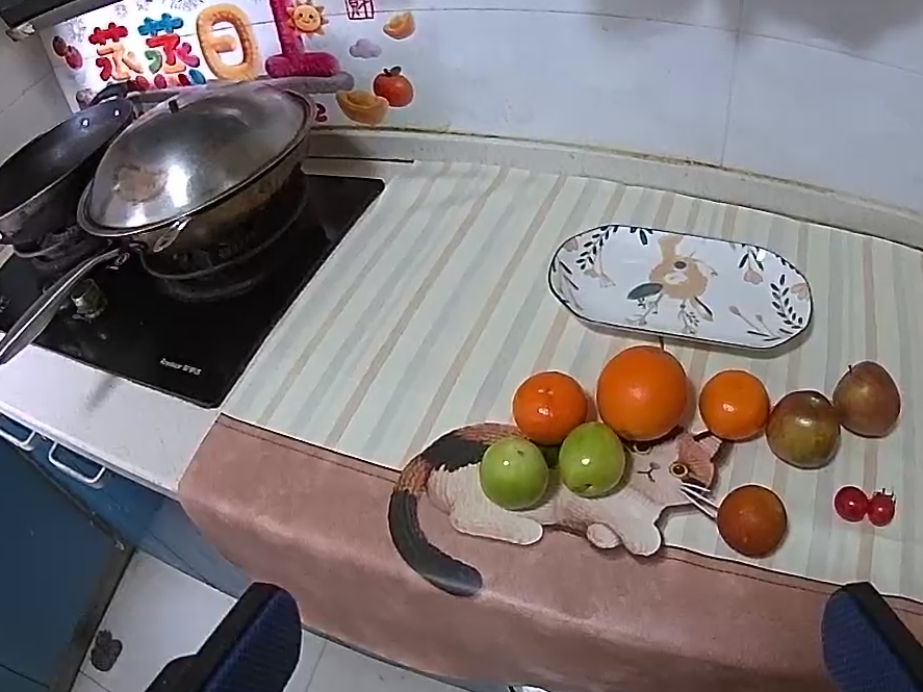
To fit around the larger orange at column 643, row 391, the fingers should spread 8.0 centimetres.
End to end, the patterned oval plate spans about 28.4 centimetres.
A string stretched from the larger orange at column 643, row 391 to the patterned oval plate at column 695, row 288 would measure 20.2 centimetres.
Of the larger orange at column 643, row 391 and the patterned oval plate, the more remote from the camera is the patterned oval plate.
